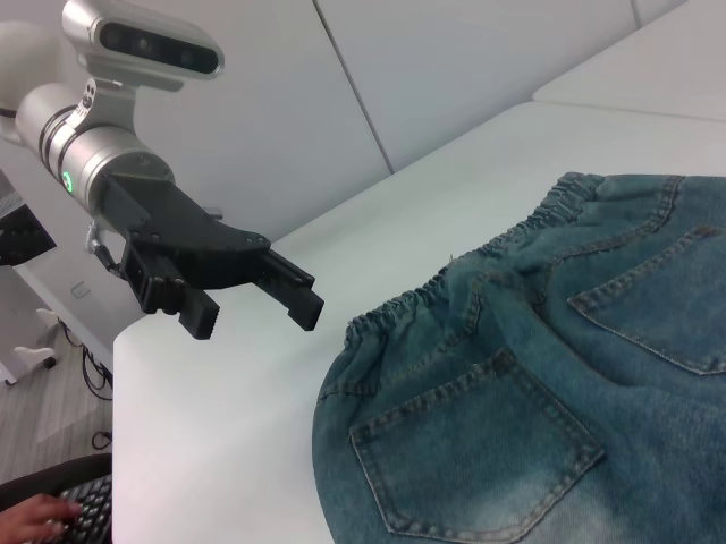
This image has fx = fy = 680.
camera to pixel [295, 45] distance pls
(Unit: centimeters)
about 75.9 cm
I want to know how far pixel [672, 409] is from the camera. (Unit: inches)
about 12.3 in
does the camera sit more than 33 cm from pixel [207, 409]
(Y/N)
Y
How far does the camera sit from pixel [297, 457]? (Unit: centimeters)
about 44.3 cm
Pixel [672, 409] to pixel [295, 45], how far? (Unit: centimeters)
about 58.6 cm
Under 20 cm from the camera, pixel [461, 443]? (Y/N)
N
